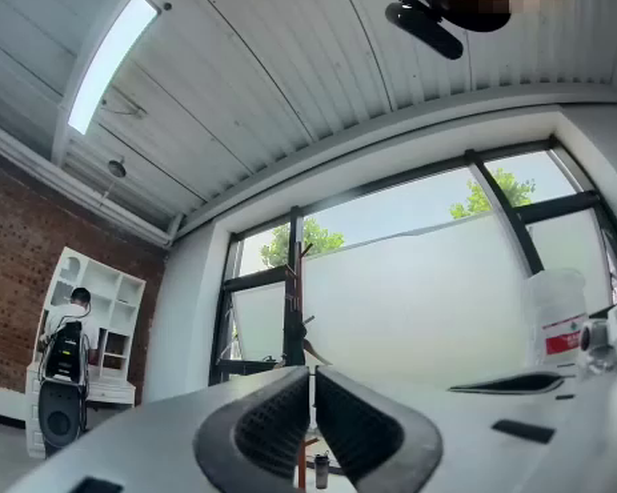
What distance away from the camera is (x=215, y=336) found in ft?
5.60

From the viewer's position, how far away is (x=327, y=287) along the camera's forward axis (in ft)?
4.89

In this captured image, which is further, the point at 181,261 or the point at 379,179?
the point at 181,261

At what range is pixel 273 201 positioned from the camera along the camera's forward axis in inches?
73.45

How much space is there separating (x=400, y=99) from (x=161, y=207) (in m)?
2.77

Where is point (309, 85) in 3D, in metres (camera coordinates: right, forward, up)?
(0.010, 1.243, 1.151)

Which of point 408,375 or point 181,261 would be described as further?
point 181,261

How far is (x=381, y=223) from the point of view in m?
1.51

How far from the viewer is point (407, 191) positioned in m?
1.51

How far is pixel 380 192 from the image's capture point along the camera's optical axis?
163.6cm

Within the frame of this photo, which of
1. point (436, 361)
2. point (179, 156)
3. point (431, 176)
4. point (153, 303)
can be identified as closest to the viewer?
point (436, 361)

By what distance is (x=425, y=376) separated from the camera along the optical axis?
92.3 cm

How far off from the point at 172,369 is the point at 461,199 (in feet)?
9.33

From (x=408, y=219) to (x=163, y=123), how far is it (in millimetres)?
2134

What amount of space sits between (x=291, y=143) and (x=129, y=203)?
2.19 meters

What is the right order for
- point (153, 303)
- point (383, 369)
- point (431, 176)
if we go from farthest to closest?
point (153, 303) → point (431, 176) → point (383, 369)

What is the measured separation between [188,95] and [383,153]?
1533 millimetres

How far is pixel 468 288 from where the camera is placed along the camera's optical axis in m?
1.00

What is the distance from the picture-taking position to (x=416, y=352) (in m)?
1.01

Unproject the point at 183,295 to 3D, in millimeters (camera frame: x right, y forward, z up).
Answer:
(-1304, 1847, -488)

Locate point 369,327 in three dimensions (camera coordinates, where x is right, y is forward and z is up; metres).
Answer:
(0.402, 1.213, -0.523)

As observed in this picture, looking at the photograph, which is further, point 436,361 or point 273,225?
point 273,225

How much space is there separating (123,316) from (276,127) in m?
2.38
